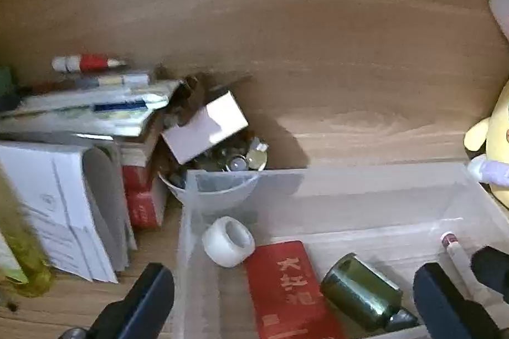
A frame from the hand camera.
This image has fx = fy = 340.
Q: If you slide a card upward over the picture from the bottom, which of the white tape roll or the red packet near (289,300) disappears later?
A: The white tape roll.
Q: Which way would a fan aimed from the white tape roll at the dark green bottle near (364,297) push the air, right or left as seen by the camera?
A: Right.
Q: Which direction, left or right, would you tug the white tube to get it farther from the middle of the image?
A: Right.
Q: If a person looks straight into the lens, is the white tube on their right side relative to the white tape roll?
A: No.
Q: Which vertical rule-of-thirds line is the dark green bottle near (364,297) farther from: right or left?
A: Left.
